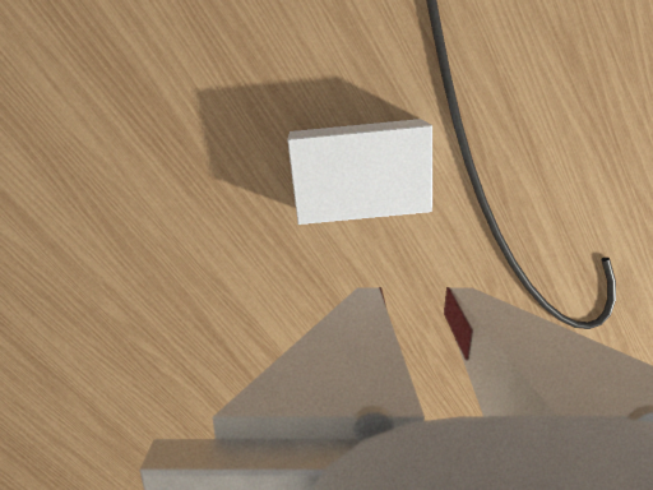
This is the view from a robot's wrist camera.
- Distance of the point at <27, 223> from the lens? (Unit: cm)
- About 24.3 centimeters.
- Distance of the block at <362, 171> from the lens? (Unit: cm)
- About 21.2 centimeters.
- Distance of the point at <17, 394> from the lens? (Unit: cm)
- About 28.8 centimeters.
- Distance of the point at <373, 89> from the lens? (Unit: cm)
- About 22.1 centimeters.
- Distance of the point at <415, 377> from the lens? (Unit: cm)
- About 29.2 centimeters.
- Distance of the point at <240, 342> from the lens? (Unit: cm)
- About 27.7 centimeters.
- How far back from the lens is the point at <44, 300>? (Unit: cm)
- 26.1 centimeters, roughly.
- Could you estimate how far the point at <485, 184> is from the camera? (Unit: cm)
- I'd say 24.2 centimeters.
